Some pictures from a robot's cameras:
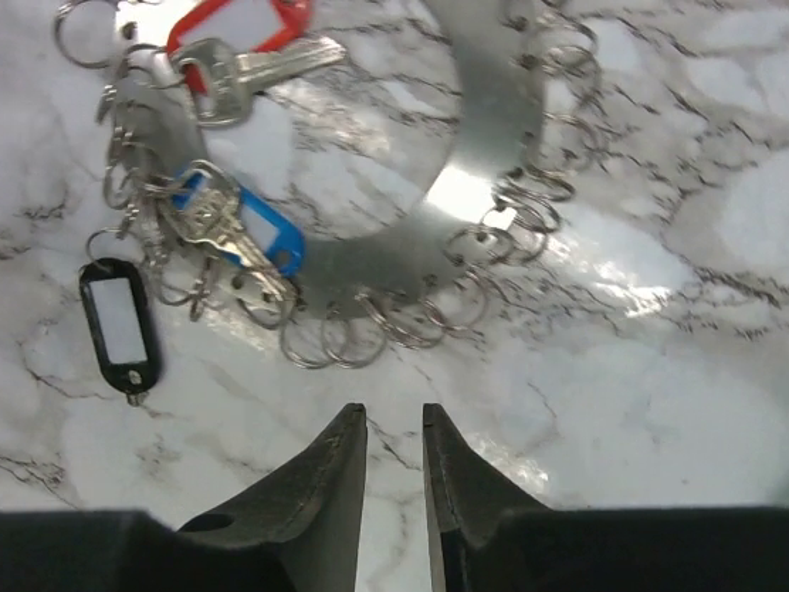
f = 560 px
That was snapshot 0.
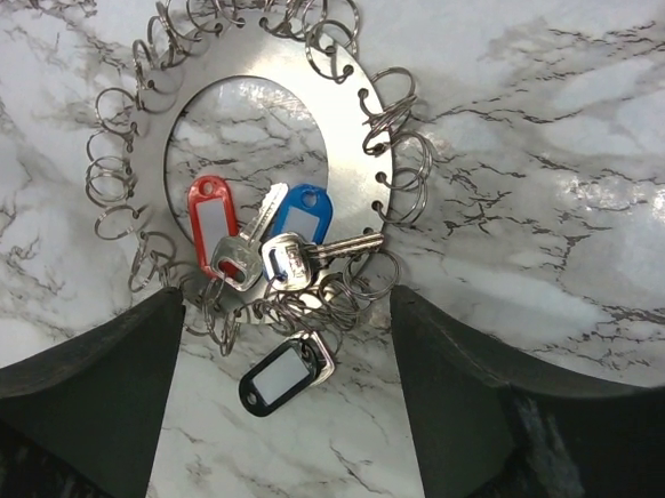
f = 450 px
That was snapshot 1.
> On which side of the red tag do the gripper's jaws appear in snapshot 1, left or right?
right
